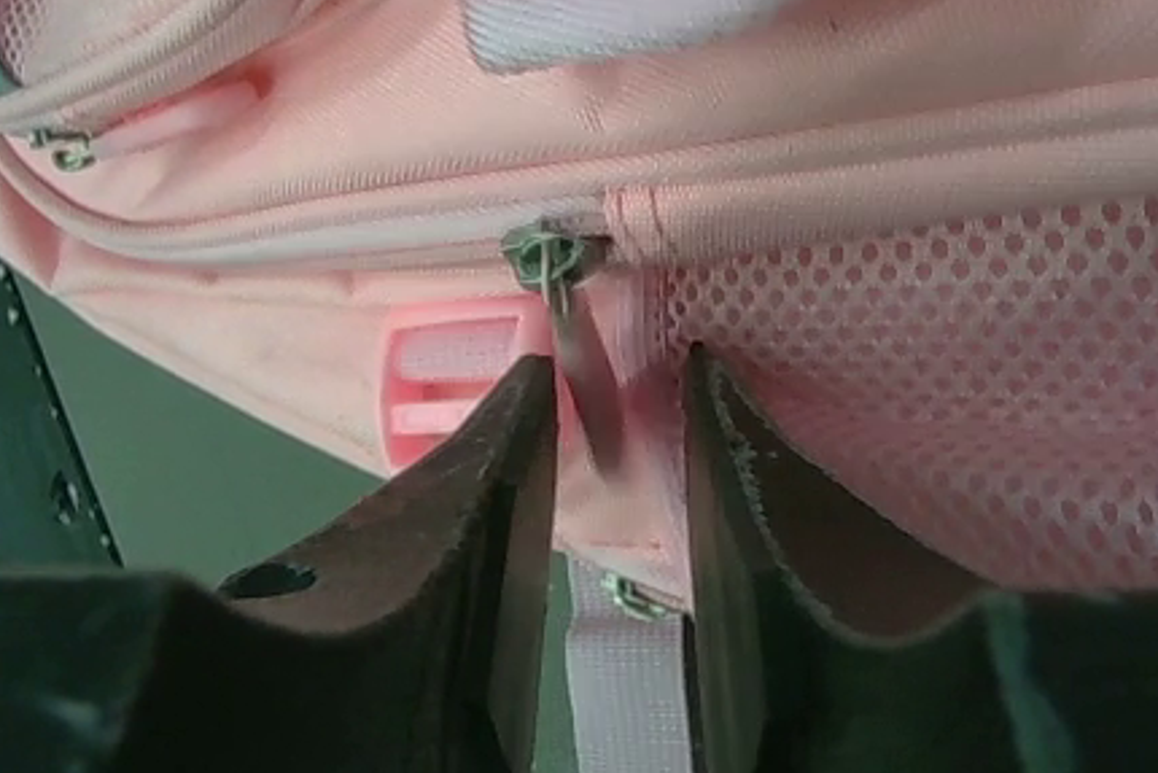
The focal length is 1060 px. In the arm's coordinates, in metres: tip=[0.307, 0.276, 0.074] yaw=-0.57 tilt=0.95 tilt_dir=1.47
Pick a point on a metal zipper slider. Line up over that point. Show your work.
Metal zipper slider: pixel (550, 259)
Going straight down, the gripper lands at: (628, 376)
Error right in the picture ≈ -0.003 m
Error up in the picture ≈ 0.017 m
Picture right, in the arm's axes = (cos(yaw), sin(yaw)) = (cos(-0.57), sin(-0.57)) = (0.842, -0.540)
Picture up, in the arm's axes = (-sin(yaw), cos(yaw)) = (0.540, 0.842)
Move = error right · picture right + error up · picture up = -0.003 · (0.842, -0.540) + 0.017 · (0.540, 0.842) = (0.007, 0.016) m
Target = tip + move = (0.307, 0.276) + (0.007, 0.016) = (0.314, 0.292) m
Length of the move = √(0.007² + 0.016²) = 0.017 m
Lined up before moving (within 0.02 m)? 0.017 < 0.02, so yes
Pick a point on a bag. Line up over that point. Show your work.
Bag: pixel (986, 44)
Going straight down, the gripper lands at: (628, 376)
Error right in the picture ≈ 0.054 m
Error up in the picture ≈ 0.042 m
Picture right, in the arm's axes = (cos(yaw), sin(yaw)) = (cos(-0.57), sin(-0.57)) = (0.842, -0.540)
Picture up, in the arm's axes = (-sin(yaw), cos(yaw)) = (0.540, 0.842)
Move = error right · picture right + error up · picture up = 0.054 · (0.842, -0.540) + 0.042 · (0.540, 0.842) = (0.068, 0.006) m
Target = tip + move = (0.307, 0.276) + (0.068, 0.006) = (0.375, 0.282) m
Length of the move = √(0.068² + 0.006²) = 0.068 m
Lined up before moving (within 0.02 m)? 0.068 ≥ 0.02, so no
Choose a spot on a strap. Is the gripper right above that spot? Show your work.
Strap: pixel (634, 685)
Going straight down, the gripper lands at: (628, 376)
Error right in the picture ≈ -0.030 m
Error up in the picture ≈ -0.074 m
Picture right, in the arm's axes = (cos(yaw), sin(yaw)) = (cos(-0.57), sin(-0.57)) = (0.842, -0.540)
Picture up, in the arm's axes = (-sin(yaw), cos(yaw)) = (0.540, 0.842)
Move = error right · picture right + error up · picture up = -0.030 · (0.842, -0.540) + (-0.074) · (0.540, 0.842) = (-0.065, -0.046) m
Target = tip + move = (0.307, 0.276) + (-0.065, -0.046) = (0.242, 0.230) m
Length of the move = √((-0.065)² + (-0.046)²) = 0.080 m
Lined up (within 0.02 m)? 0.080 ≥ 0.02, so no
